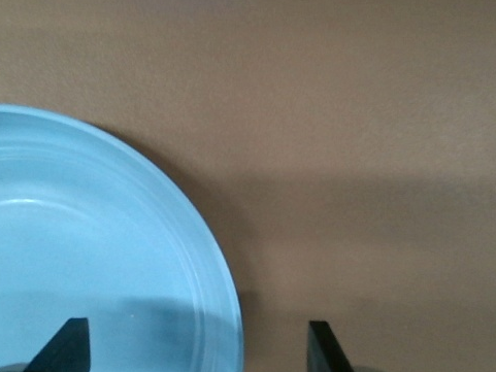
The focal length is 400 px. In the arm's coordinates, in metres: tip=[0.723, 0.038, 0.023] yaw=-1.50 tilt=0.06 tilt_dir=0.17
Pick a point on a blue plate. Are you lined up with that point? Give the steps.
Blue plate: pixel (36, 222)
Spot straight below the gripper: (203, 321)
Offset right in the image ≈ -0.074 m
Offset up in the image ≈ 0.045 m
Image right, in the arm's axes = (cos(yaw), sin(yaw)) = (cos(-1.50), sin(-1.50)) = (0.071, -0.997)
Image up, in the arm's axes = (-sin(yaw), cos(yaw)) = (0.997, 0.071)
Move = offset right · image right + offset up · image up = -0.074 · (0.071, -0.997) + 0.045 · (0.997, 0.071) = (0.040, 0.077) m
Target = tip + move = (0.723, 0.038) + (0.040, 0.077) = (0.763, 0.115) m
Distance to move = √(0.040² + 0.077²) = 0.087 m
Lined up (within 0.02 m)? 0.087 ≥ 0.02, so no
